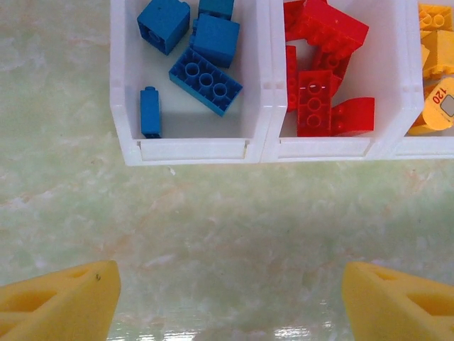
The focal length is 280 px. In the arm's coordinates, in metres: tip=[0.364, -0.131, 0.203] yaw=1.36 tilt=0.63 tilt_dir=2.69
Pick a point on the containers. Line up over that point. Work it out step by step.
Containers: at (206, 150)
Going straight down, the gripper lands at: (199, 217)
Offset right in the picture ≈ 0.003 m
Offset up in the picture ≈ 0.061 m
Picture right, in the arm's axes = (cos(yaw), sin(yaw)) = (cos(1.36), sin(1.36)) = (0.209, 0.978)
Picture up, in the arm's axes = (-sin(yaw), cos(yaw)) = (-0.978, 0.209)
Move = offset right × picture right + offset up × picture up = 0.003 × (0.209, 0.978) + 0.061 × (-0.978, 0.209) = (-0.059, 0.016) m
Goal = tip + move = (0.364, -0.131) + (-0.059, 0.016) = (0.305, -0.115) m
Length of the move = √((-0.059)² + 0.016²) = 0.061 m
Already lined up (within 0.02 m)? 0.061 ≥ 0.02, so no
